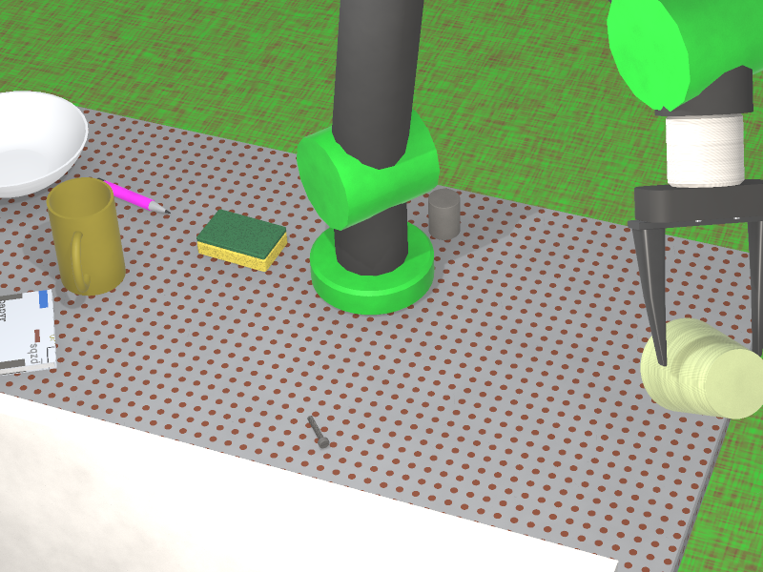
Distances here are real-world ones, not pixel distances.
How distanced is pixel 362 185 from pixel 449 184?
4.384 feet

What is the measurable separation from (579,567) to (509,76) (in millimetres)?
2233

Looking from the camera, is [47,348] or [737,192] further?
[47,348]

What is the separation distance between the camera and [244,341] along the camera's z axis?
2.025m

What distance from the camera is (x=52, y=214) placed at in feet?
6.648

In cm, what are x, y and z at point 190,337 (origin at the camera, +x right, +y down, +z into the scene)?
(-20.6, 5.6, 203.2)

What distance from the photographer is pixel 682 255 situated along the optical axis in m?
2.108

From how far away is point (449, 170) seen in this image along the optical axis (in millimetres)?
3294

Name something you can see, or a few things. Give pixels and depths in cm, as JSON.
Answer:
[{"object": "cup", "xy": [703, 372], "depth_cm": 151.4}, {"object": "bolt", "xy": [321, 439], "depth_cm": 189.8}]

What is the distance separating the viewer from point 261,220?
7.014ft

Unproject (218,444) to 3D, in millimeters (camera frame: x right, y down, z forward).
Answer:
(-165, 161, 1912)

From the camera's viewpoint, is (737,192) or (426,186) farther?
(426,186)

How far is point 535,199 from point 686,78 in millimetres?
1748

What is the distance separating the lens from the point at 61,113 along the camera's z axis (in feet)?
7.487

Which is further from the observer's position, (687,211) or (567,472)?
(567,472)

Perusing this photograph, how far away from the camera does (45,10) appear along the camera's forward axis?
3.713 metres

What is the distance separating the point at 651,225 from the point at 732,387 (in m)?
0.146

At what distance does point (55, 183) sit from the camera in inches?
88.23
